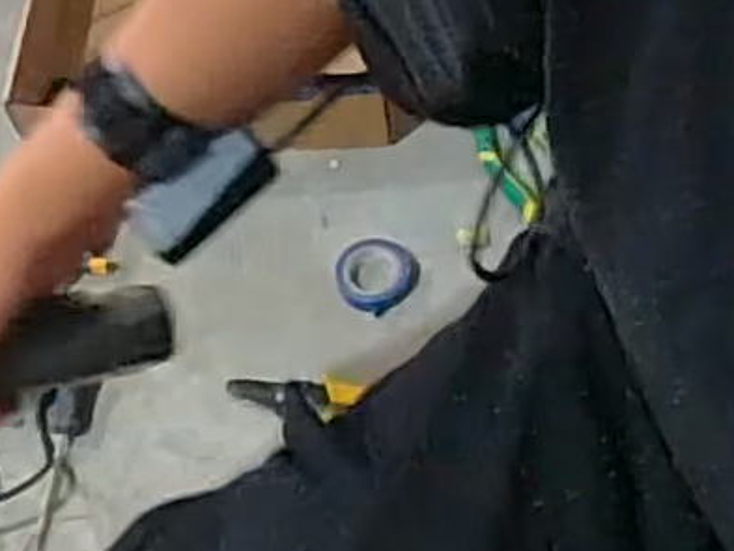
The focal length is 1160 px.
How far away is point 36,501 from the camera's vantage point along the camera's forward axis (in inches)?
36.99

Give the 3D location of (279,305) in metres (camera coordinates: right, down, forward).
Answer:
(-0.079, 0.027, 1.040)

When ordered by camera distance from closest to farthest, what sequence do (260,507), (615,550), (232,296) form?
(615,550) < (260,507) < (232,296)

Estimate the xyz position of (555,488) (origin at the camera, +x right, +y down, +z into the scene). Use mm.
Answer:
(78, 88, 476)

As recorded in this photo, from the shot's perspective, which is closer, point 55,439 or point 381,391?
point 381,391

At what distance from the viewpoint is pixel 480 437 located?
0.487 meters

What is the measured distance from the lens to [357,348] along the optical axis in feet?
3.286

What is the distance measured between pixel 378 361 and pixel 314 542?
485 mm

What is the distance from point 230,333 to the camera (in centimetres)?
101.6

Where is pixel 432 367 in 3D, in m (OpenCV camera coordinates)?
(0.029, 0.040, 0.507)

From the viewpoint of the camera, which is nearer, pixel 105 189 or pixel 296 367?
pixel 105 189

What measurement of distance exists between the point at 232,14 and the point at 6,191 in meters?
0.138

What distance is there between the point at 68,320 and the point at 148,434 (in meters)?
0.369

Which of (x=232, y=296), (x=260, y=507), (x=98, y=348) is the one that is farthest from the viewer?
(x=232, y=296)

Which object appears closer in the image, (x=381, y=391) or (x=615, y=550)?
(x=615, y=550)

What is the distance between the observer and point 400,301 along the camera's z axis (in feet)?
3.351

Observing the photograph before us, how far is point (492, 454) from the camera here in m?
0.486

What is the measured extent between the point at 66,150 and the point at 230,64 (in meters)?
0.089

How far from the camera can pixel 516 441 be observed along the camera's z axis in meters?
0.483

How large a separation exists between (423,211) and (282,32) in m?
0.546

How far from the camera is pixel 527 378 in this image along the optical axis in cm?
47.5

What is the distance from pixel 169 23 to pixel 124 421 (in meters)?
0.500

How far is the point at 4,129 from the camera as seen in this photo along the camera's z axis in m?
1.128
